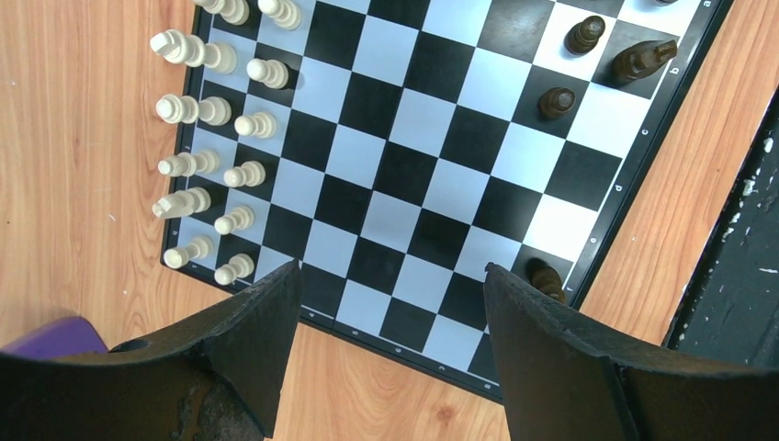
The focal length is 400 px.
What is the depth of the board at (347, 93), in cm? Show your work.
True span ≈ 28.2 cm
Edges: (192, 30), (627, 207)
Span in pixels = √((627 − 192)² + (207 − 30)²) = 470 px
Depth = focal length × true span ÷ span in pixels = 400 × 28.2 ÷ 470 = 24.0 cm
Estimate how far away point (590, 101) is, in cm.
21.0
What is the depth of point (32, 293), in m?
0.355
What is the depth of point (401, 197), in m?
0.244
